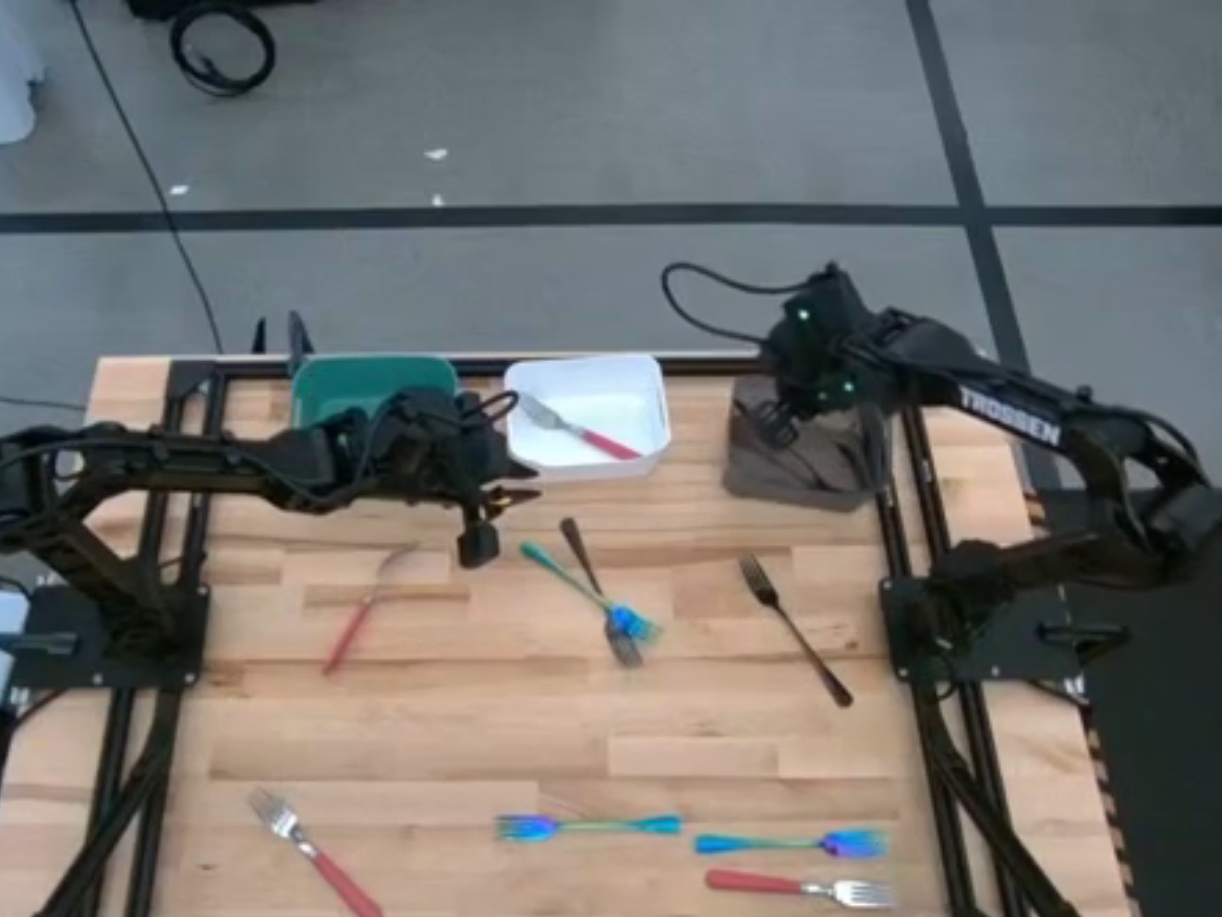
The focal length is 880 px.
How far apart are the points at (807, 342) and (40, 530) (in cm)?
74.7
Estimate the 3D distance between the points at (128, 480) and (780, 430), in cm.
64.7
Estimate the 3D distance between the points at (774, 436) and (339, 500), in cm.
46.9
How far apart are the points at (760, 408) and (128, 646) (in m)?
0.721
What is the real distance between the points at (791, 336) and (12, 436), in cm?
74.1
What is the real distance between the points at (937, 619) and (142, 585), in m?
0.830
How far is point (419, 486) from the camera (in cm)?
86.4
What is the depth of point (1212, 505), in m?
0.667
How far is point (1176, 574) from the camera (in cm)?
66.7
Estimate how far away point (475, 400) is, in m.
0.923
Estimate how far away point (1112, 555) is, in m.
0.707
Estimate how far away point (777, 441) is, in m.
0.961
